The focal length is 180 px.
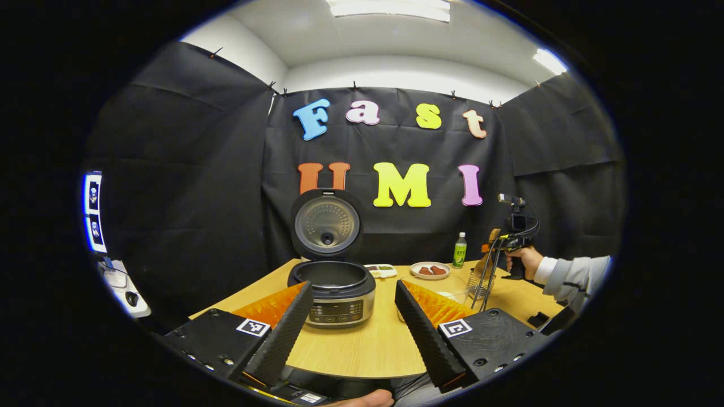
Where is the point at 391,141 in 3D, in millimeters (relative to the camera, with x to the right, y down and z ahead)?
(189, -452, 1042)

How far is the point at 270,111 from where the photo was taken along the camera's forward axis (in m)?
1.005

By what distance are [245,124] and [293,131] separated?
336mm

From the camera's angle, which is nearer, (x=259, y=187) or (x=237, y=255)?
(x=237, y=255)

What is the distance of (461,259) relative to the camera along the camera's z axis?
75.8 cm

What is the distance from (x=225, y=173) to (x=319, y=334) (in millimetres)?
911

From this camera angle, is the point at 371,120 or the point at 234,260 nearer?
the point at 234,260

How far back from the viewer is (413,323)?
94 mm

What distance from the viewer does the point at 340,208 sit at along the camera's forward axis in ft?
1.657

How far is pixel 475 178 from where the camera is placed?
0.966m

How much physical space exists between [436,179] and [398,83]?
35.62 inches

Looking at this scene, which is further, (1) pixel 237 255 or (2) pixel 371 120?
(2) pixel 371 120

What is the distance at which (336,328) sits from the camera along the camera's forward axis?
1.073 ft

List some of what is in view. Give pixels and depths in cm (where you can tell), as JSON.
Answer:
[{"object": "wire chopstick holder", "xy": [481, 282]}, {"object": "rice cooker", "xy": [335, 291], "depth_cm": 33.9}]

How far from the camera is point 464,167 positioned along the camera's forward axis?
3.218 feet

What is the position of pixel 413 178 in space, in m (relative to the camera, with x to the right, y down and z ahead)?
(0.315, -0.181, 1.026)

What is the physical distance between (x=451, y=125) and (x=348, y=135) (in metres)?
0.721

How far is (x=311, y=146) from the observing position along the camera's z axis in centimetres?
103.6
